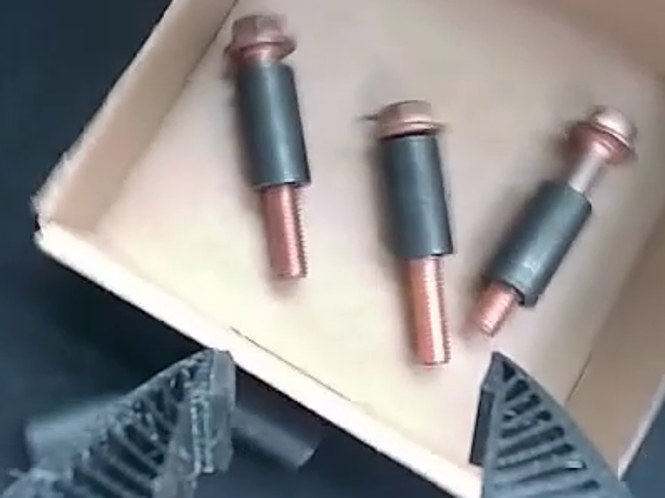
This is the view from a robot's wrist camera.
I want to know how far the point at (x=370, y=401) is from the camera.
0.235 m
Camera distance of the point at (x=493, y=243)?
0.247 m
Estimate depth: the point at (x=279, y=318).
0.235 m
I'd like the distance from the camera to the point at (x=19, y=253).
0.229 m
Distance, the point at (x=423, y=410) to the point at (x=19, y=253)?
0.134 m
How far into the scene is the point at (x=423, y=410), counting from the camera?
0.237 m
Tell me the distance between the camera and the point at (x=149, y=166).
0.236 m
Using depth, how far is the point at (x=370, y=401) from the point at (x=493, y=243)?
0.064 m
